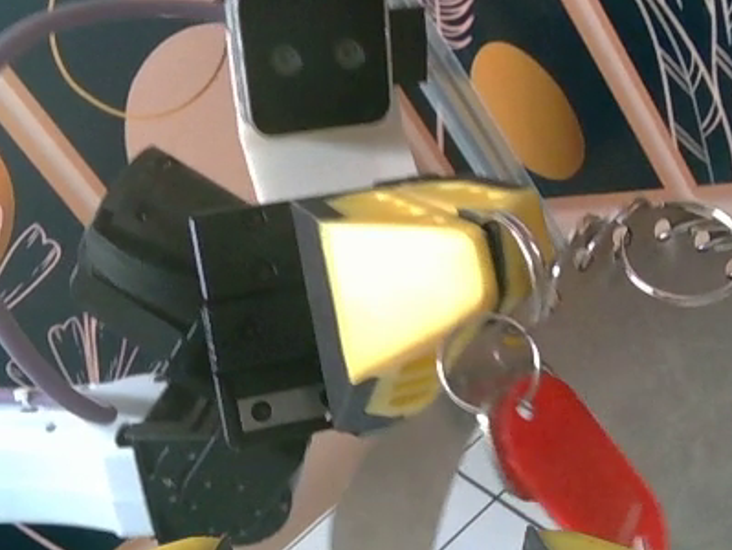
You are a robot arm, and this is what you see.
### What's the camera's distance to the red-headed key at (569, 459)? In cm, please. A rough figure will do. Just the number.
13

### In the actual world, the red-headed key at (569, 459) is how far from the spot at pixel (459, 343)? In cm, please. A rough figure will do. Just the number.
3

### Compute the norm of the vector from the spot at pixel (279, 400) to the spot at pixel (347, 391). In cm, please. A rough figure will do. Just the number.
5

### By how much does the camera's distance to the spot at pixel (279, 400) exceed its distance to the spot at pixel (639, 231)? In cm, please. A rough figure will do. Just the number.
6

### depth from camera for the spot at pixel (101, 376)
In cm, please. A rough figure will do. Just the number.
79

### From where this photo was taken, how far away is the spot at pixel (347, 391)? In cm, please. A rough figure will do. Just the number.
15

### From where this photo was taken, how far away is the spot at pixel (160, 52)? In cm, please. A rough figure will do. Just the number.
80

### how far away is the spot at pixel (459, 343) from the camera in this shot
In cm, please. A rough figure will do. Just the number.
14

